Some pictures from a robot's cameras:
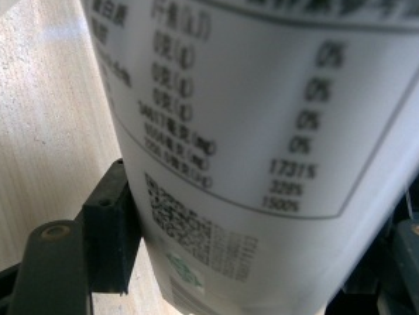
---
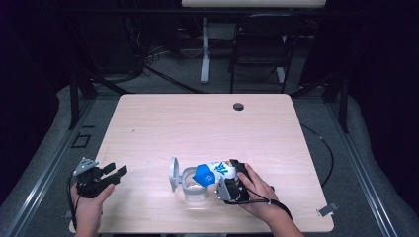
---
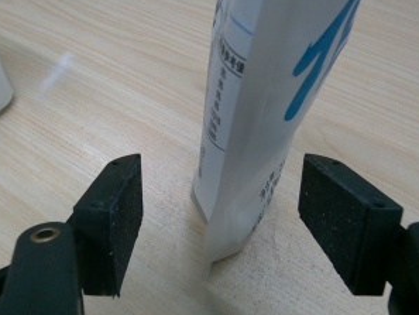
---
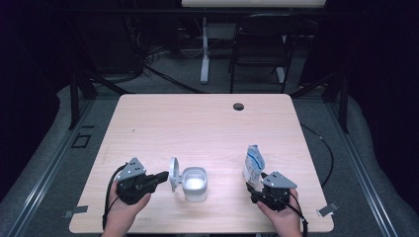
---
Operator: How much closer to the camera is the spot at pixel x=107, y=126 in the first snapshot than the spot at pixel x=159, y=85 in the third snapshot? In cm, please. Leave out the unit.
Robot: 5.8
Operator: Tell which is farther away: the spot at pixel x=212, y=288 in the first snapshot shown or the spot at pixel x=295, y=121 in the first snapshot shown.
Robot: spot at pixel x=212, y=288 in the first snapshot shown
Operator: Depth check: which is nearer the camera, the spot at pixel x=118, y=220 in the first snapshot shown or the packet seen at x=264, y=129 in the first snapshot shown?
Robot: packet seen at x=264, y=129 in the first snapshot shown
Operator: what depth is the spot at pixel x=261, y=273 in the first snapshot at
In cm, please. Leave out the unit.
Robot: 6.7
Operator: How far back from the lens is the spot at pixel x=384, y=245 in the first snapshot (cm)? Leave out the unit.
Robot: 7.4
